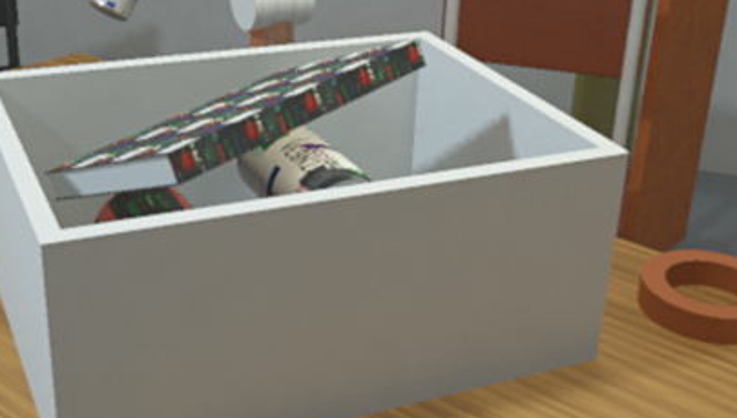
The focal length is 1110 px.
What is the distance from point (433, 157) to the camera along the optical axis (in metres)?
1.013

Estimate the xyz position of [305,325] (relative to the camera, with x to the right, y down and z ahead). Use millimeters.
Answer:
(-41, 75, 716)

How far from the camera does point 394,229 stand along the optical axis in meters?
0.714

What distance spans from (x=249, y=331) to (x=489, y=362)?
0.636 feet

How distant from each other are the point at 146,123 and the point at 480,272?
1.072 ft

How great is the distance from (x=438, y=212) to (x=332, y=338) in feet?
0.353

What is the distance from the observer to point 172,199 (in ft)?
2.597

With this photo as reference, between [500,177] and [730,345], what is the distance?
0.271m

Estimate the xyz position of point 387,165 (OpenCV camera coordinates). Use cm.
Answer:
(1.8, -4.1, 104.2)

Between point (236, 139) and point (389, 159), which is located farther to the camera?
point (389, 159)

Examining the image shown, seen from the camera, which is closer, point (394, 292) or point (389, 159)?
point (394, 292)

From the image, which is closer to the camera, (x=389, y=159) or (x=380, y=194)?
(x=380, y=194)

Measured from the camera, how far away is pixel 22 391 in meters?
0.776

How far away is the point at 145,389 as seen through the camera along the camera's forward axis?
68.3 cm

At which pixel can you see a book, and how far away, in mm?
(234, 123), 708 mm

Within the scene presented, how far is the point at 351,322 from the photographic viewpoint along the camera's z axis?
73.0cm

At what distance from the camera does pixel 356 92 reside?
779 millimetres

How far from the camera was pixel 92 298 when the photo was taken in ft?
2.105
